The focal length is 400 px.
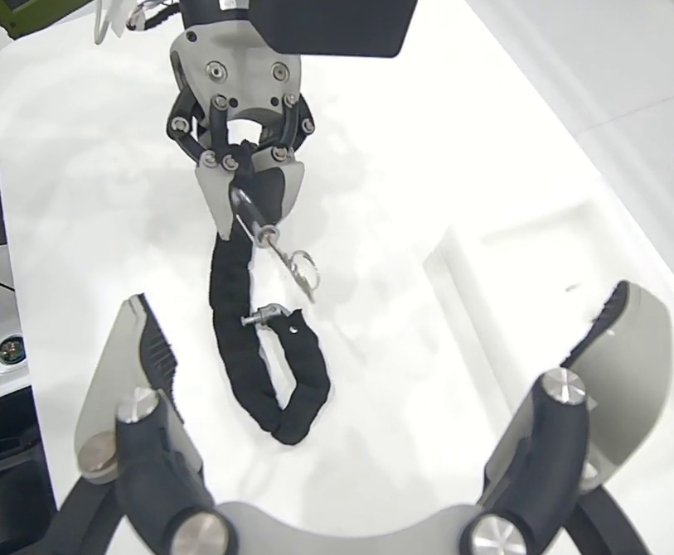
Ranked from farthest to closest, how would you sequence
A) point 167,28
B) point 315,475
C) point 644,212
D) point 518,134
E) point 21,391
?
point 644,212 → point 21,391 → point 167,28 → point 518,134 → point 315,475

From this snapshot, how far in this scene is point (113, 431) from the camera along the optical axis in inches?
3.28

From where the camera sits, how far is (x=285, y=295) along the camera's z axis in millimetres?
376

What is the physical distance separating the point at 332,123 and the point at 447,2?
0.25 metres

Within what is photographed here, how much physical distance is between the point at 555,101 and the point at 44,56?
1348mm

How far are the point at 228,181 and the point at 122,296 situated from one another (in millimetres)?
210

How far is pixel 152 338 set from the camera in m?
0.11

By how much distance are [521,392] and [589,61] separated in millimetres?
1501

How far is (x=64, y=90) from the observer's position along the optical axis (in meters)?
0.47

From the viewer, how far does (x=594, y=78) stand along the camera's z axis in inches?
49.93

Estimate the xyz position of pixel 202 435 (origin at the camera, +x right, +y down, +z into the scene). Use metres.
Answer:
(-0.116, 0.133, 0.342)

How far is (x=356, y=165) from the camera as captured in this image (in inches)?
16.70

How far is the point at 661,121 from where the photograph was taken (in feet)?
3.99

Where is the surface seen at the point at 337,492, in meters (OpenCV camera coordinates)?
(-0.002, 0.176, 0.324)

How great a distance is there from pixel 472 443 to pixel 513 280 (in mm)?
153

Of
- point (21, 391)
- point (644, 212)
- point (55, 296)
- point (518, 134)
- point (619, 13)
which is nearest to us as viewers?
point (55, 296)

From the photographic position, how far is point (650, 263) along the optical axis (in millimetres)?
334

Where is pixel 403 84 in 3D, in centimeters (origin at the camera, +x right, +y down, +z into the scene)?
(7.5, -22.9, 45.8)

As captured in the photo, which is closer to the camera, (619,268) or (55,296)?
(619,268)

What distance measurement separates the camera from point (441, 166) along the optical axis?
0.42 m

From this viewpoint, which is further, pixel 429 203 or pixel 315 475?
pixel 429 203

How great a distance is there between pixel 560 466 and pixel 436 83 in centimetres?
47.8

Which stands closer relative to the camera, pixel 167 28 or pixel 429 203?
pixel 429 203
